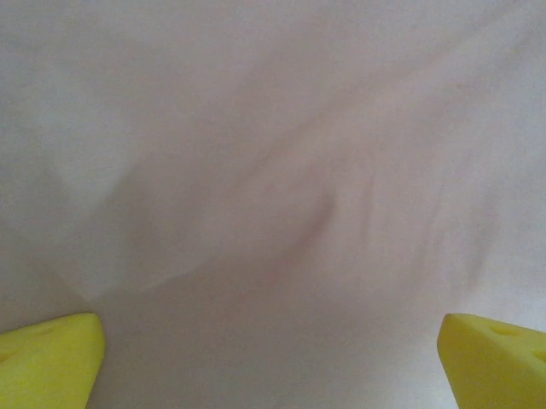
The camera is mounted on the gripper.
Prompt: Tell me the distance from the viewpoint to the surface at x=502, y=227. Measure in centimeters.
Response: The camera is 18.9 centimeters from the surface at x=502, y=227.

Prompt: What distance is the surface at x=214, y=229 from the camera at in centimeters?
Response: About 11.1 centimeters from the camera.

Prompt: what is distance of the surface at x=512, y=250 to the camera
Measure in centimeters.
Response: 19.5 centimeters or so.

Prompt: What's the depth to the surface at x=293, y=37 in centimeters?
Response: Estimated at 12.1 centimeters.

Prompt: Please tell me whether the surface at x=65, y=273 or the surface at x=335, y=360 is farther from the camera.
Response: Farther: the surface at x=335, y=360

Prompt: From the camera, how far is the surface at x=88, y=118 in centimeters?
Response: I'd say 9.2 centimeters.

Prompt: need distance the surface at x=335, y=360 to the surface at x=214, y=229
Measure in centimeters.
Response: Just about 7.7 centimeters.

